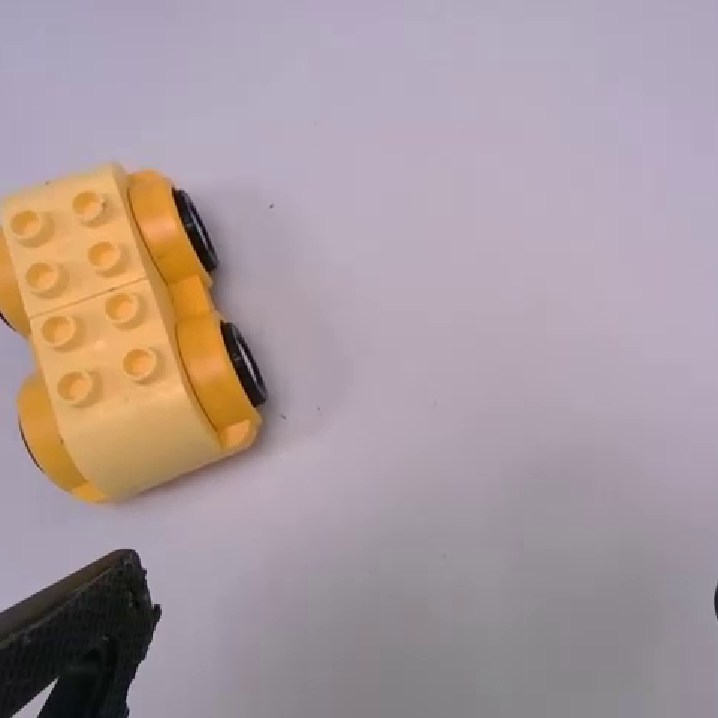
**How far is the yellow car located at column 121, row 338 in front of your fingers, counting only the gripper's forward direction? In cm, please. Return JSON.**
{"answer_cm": 6.6}

